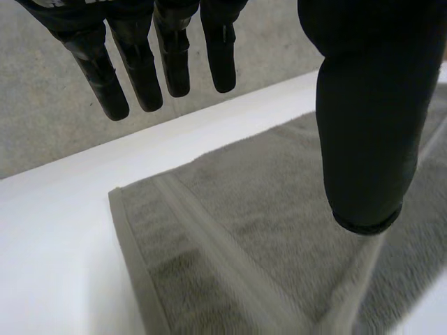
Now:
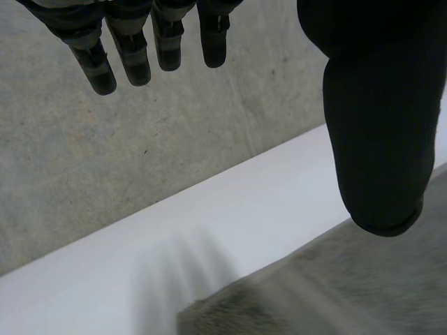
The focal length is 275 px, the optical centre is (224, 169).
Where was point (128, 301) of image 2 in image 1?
[77, 194]
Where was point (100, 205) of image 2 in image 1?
[52, 143]
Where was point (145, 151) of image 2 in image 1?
[91, 104]
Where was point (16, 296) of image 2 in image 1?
out of view
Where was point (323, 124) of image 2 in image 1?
[236, 97]
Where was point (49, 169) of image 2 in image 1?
[9, 111]
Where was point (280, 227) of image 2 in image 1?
[175, 158]
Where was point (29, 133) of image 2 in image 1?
out of view
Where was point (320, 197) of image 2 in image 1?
[204, 144]
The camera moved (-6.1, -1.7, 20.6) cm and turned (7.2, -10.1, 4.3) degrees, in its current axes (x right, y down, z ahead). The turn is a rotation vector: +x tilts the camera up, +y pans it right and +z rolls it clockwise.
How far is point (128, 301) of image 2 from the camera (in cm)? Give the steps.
Match in image 1: (77, 194)
Lens distortion: small
With the camera's turn undone = (77, 194) rotated by (-7.2, 10.1, -4.3) degrees = (136, 235)
Shift in y = 235 - 301 = -66 px
Pixels from centre = 235 - 169 = 66 px
Depth = (focal length * move down - pixels from centre * move ahead) / shift = (275 * (-1.7) - 66 * 20.6) / (-66) = (-467.5 - 1359.6) / (-66) = -1827.1 / (-66) = 27.7 cm
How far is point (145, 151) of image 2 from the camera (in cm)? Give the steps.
Match in image 1: (91, 104)
Lens distortion: small
With the camera's turn undone = (91, 104) rotated by (-7.2, 10.1, -4.3) degrees = (146, 150)
Shift in x = 146 - 145 = 1 px, too small to triangulate
Estimated depth: about 51.7 cm
